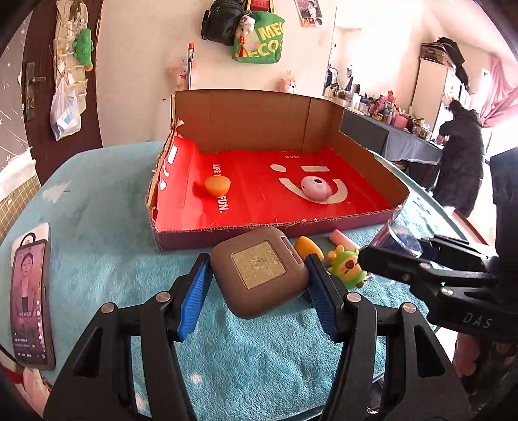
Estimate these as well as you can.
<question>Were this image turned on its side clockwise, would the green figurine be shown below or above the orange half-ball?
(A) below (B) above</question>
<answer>A</answer>
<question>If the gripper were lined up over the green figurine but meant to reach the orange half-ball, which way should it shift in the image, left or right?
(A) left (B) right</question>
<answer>A</answer>
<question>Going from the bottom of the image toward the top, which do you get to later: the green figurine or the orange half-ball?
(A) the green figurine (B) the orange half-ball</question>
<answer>B</answer>
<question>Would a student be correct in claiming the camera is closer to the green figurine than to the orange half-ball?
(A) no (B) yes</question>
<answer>B</answer>
